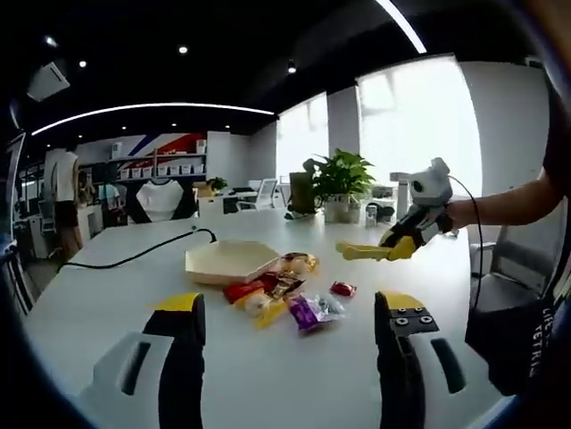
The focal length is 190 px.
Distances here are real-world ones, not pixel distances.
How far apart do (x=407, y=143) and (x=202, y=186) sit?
2975mm

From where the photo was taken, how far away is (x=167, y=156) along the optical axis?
12.751 ft

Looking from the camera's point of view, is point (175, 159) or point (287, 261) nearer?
point (287, 261)

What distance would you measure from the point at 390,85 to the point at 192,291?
288.0cm

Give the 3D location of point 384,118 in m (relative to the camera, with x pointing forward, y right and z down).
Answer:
(2.069, 1.253, -1.255)

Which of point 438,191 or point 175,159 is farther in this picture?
point 175,159

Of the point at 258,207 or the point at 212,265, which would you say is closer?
the point at 212,265

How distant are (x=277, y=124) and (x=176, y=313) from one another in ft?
14.989

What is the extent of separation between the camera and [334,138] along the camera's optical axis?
9.202 feet

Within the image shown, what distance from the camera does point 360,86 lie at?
2241 millimetres

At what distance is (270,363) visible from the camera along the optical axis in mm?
148

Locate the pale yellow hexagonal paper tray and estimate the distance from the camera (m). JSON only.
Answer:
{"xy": [230, 262], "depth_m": 0.409}

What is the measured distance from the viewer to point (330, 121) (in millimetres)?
2820

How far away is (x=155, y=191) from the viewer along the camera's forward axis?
916 mm

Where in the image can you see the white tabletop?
[107,295]

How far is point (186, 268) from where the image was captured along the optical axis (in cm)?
29.4

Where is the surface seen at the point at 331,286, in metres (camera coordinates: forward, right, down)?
(0.312, 0.071, 0.133)

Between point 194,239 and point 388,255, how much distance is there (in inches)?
22.66

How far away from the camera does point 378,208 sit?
79.6 centimetres
